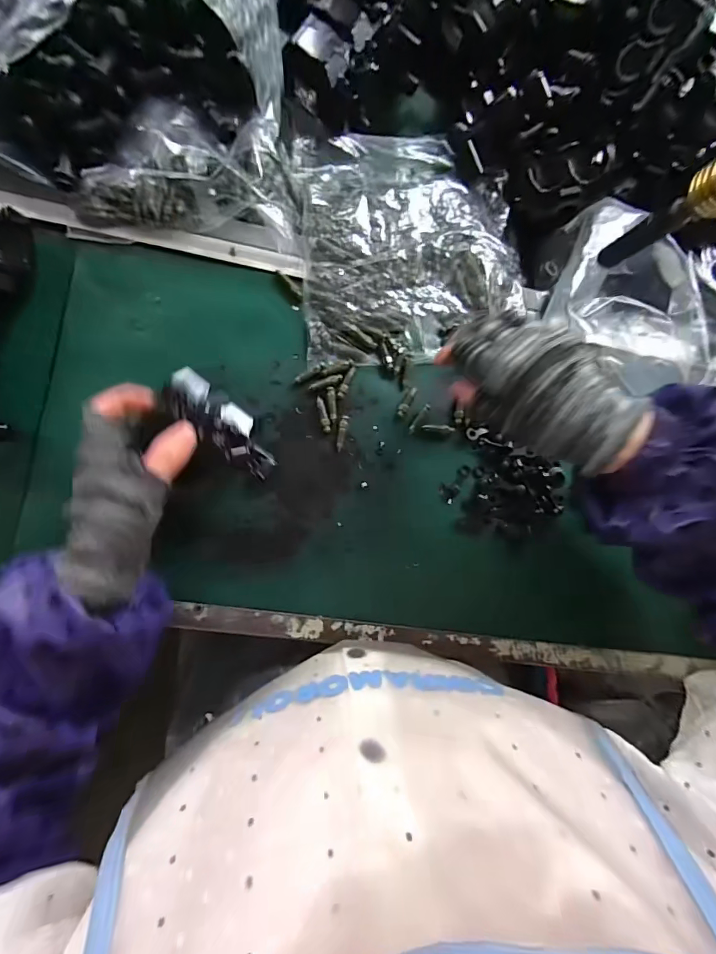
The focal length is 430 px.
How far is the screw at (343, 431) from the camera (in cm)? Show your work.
Edges: (345, 414), (338, 451)
Physical span ≈ 3.1 cm
Apparent span = √((345 - 338)² + (451 - 414)²) = 38 px
Distance = focal length · physical span / apparent span = 430 · 3.1 / 38 = 35.1 cm
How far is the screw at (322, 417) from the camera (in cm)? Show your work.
Edges: (317, 396), (328, 433)
Physical span ≈ 3.1 cm
Apparent span = √((328 - 317)² + (433 - 396)²) = 39 px
Distance = focal length · physical span / apparent span = 430 · 3.1 / 39 = 34.2 cm
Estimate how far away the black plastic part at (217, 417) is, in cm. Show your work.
Edges: (168, 382), (274, 466)
Physical span ≈ 9.2 cm
Apparent span = √((274 - 168)² + (466 - 382)²) = 135 px
Distance = focal length · physical span / apparent span = 430 · 9.2 / 135 = 29.3 cm
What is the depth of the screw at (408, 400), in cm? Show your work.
Edges: (413, 386), (400, 418)
Physical span ≈ 2.9 cm
Apparent span = √((413 - 400)² + (418 - 386)²) = 35 px
Distance = focal length · physical span / apparent span = 430 · 2.9 / 35 = 35.6 cm
